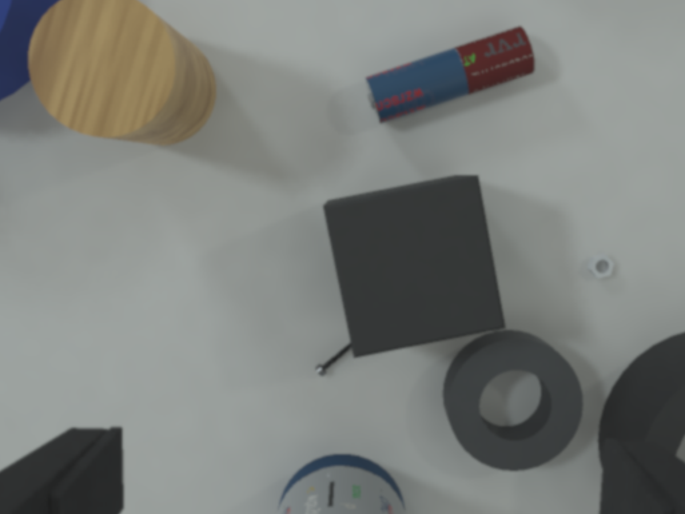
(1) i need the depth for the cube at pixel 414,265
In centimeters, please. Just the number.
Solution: 27.9
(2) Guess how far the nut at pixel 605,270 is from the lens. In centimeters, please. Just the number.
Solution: 33.5
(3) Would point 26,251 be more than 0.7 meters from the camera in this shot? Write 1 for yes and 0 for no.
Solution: 0
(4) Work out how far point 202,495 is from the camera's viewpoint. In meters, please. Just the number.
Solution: 0.353
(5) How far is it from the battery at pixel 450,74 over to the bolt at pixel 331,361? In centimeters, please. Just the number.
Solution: 13.7
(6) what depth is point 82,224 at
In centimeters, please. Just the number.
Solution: 33.9
